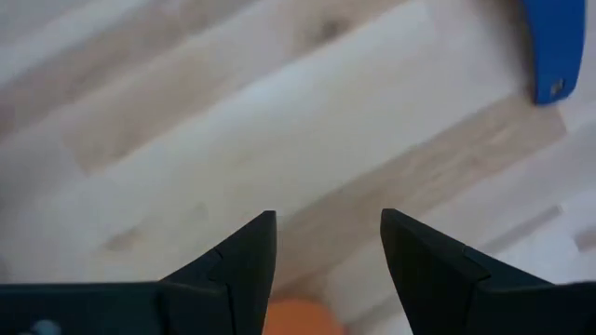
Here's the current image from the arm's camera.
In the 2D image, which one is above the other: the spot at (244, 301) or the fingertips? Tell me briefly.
The fingertips appear above the spot at (244, 301) in the 2D image.
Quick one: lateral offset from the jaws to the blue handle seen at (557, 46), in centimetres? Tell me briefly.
Roughly 15.6 cm right.
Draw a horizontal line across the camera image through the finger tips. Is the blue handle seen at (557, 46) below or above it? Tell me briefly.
In the camera image, the blue handle seen at (557, 46) is above the finger tips.
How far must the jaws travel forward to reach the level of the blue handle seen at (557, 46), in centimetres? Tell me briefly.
11.3 cm.
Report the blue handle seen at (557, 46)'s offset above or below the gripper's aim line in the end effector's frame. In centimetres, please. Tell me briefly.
About 6.5 cm up.
